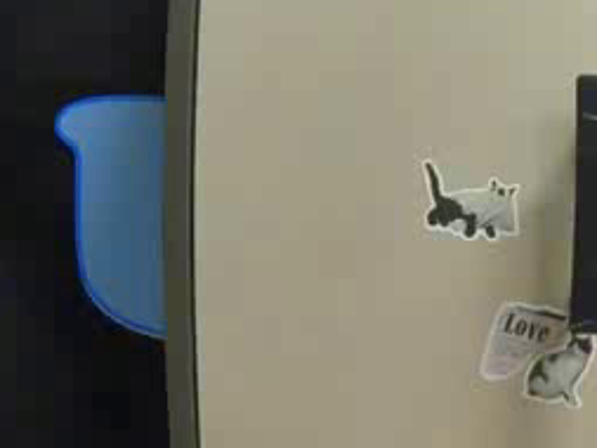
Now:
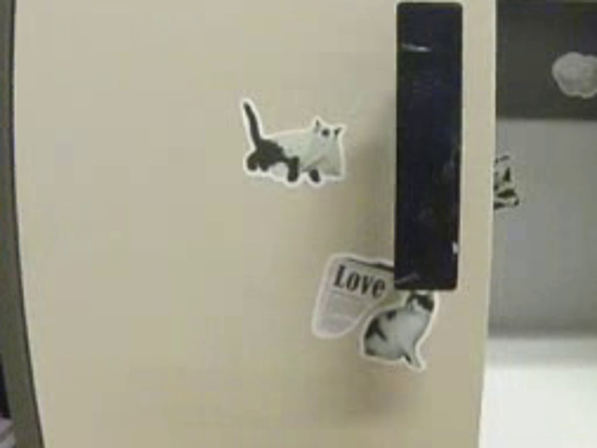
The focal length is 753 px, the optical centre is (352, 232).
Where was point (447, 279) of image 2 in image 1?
out of view
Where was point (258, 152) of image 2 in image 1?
[438, 208]
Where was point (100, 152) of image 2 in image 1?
[282, 203]
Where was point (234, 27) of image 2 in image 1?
[416, 89]
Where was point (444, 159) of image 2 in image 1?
out of view
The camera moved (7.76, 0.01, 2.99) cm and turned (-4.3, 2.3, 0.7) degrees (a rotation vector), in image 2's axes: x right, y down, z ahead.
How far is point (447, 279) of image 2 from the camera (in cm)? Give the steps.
Same point in image 1: out of view, so can't triangulate
Estimated depth ≈ 35.0 cm
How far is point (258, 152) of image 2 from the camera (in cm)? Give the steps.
Same point in image 1: (438, 208)
Lens distortion: too large to triangulate
Estimated depth ≈ 37.8 cm
